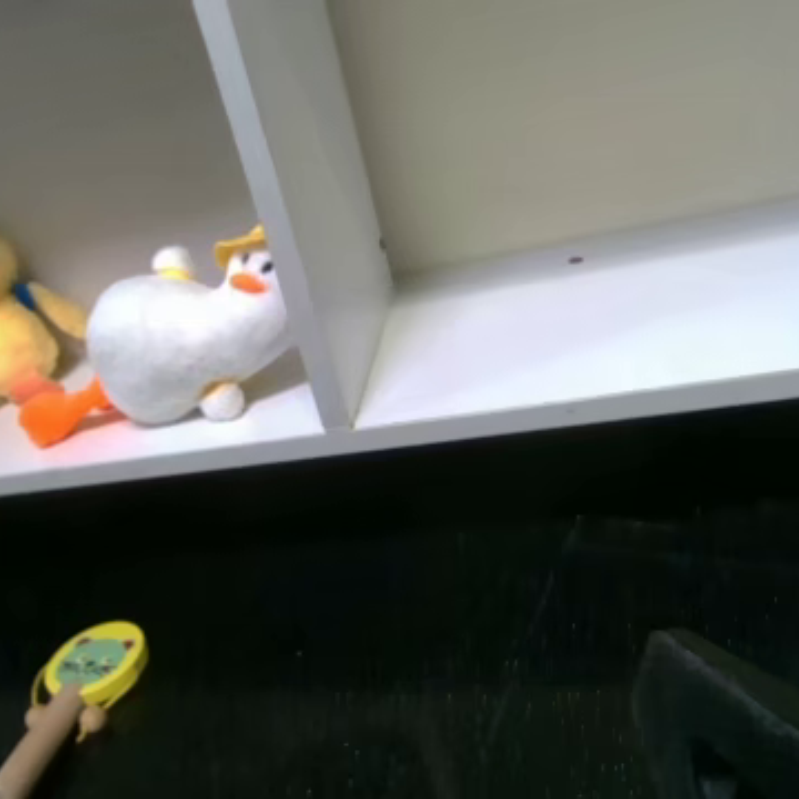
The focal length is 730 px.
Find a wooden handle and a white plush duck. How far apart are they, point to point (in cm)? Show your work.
Wooden handle: pixel (49, 733), depth: about 31.3 cm
White plush duck: pixel (183, 336), depth: about 35.0 cm
Gap across the image: about 18.3 cm
Depth gap = 35.0 - 31.3 = 3.7 cm
Distance = sqrt(gap across the image^2 + depth gap^2) = sqrt(18.3^2 + 3.7^2) = 18.7 cm
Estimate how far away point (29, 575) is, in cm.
45.6
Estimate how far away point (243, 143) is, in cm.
27.0
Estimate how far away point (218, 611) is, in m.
0.376
